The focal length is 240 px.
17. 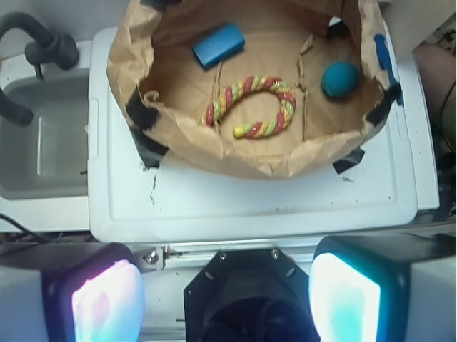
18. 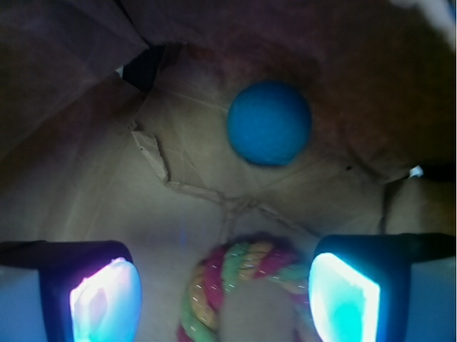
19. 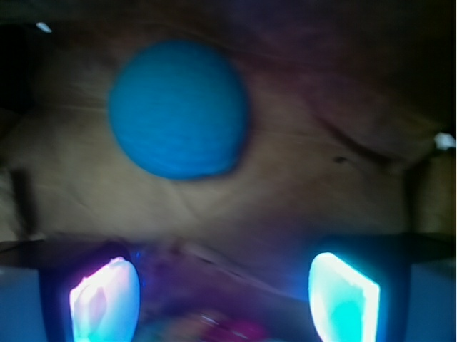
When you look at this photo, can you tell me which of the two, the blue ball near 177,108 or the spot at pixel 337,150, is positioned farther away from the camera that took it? The spot at pixel 337,150.
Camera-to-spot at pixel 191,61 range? ~2.4 inches.
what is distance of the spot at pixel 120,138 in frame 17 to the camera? ~11.5 inches.
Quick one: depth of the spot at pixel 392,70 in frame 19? ~2.5 inches.
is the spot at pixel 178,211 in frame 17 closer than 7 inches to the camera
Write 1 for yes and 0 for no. 0
